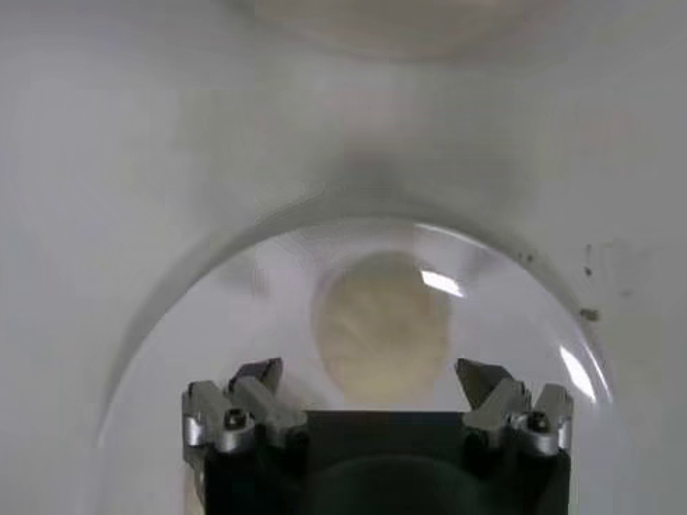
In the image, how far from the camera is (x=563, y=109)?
30.9cm

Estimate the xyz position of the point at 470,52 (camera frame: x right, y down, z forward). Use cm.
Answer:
(8.5, -13.7, 30.4)

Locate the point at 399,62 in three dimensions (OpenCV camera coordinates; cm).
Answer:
(3.7, -12.7, 29.7)

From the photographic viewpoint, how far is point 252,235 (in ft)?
0.919

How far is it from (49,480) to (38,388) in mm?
52

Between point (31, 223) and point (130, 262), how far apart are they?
6.1cm

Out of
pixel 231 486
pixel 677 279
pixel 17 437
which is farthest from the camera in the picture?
pixel 677 279

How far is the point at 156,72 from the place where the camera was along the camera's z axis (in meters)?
0.281

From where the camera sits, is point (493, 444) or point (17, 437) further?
point (17, 437)

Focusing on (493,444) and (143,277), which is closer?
(493,444)

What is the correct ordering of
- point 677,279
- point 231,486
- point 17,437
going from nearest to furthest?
point 231,486
point 17,437
point 677,279

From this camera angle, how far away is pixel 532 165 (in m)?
0.303

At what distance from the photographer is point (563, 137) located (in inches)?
12.09

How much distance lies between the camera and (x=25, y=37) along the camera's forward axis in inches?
10.82

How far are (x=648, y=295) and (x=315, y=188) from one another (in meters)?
0.236

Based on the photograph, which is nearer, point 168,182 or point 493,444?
point 493,444

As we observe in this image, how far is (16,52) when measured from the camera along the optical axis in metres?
0.273

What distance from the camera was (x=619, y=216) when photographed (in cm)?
30.8

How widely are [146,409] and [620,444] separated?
0.293 m

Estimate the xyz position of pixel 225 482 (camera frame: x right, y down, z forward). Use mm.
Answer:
(-33, 64, 130)

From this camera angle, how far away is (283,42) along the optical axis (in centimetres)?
29.1

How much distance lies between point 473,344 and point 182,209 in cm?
19.7

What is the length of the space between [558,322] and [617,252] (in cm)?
6.8
